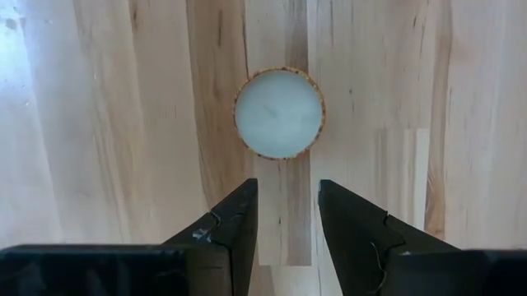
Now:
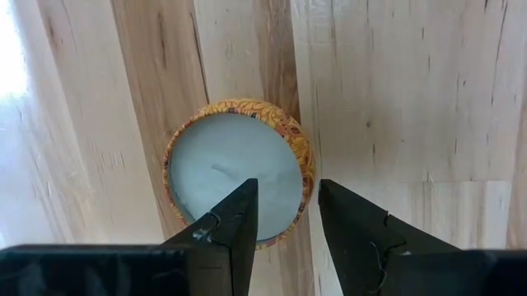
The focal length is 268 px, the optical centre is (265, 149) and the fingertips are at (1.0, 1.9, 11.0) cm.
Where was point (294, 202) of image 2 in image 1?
[312, 132]
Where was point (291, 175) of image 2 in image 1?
[313, 115]
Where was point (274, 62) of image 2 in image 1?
[294, 50]
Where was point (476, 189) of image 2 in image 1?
[411, 135]
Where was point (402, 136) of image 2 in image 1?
[369, 99]
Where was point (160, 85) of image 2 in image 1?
[214, 58]
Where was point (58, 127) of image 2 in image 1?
[125, 85]
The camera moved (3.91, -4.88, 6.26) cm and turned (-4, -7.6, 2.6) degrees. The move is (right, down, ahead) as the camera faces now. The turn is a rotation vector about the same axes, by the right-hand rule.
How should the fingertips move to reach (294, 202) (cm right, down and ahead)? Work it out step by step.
Match in image 1: (312, 132)
Lens distortion: small
Corrected for the turn = (312, 132) rotated by (4, 7.6, -2.6) degrees = (349, 109)
Shift in y = 109 - 202 = -93 px
Pixels from centre = 109 - 149 = -40 px
Depth = (focal length * move down - pixels from centre * move ahead) / shift = (268 * (-4.88) - (-40) * 6.26) / (-93) = (-1307.84 - (-250.4)) / (-93) = -1057.44 / (-93) = 11.4 cm
Right of the camera = (x - centre x) * depth / focal length = (294 - 265) * 11.4 / 268 = 1.2 cm
Down from the camera = (y - centre y) * depth / focal length = (202 - 149) * 11.4 / 268 = 2.3 cm
Offset = (right, down, depth) - fingertips = (1.2, 2.3, 11.4) - (1.0, 1.9, 11.0) = (0.2, 0.4, 0.4) cm
If I closed now, would that point be between the fingertips? yes
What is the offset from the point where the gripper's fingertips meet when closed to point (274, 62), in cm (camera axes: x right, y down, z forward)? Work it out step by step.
Match in image 1: (294, 50)
Lens distortion: small
Corrected for the turn = (294, 50) rotated by (4, 7.6, -2.6) degrees = (327, 23)
Shift in x = 327 - 274 = 53 px
Pixels from centre = 327 - 265 = 62 px
Depth = (focal length * move right - pixels from centre * move ahead) / shift = (268 * 3.91 - 62 * 6.26) / 53 = (1047.88 - 388.12) / 53 = 659.76 / 53 = 12.4 cm
Right of the camera = (x - centre x) * depth / focal length = (274 - 265) * 12.4 / 268 = 0.4 cm
Down from the camera = (y - centre y) * depth / focal length = (62 - 149) * 12.4 / 268 = -4.0 cm
Offset = (right, down, depth) - fingertips = (0.4, -4.0, 12.4) - (1.0, 1.9, 11.0) = (-0.6, -5.9, 1.4) cm
If I closed now, would that point be between the fingertips? no
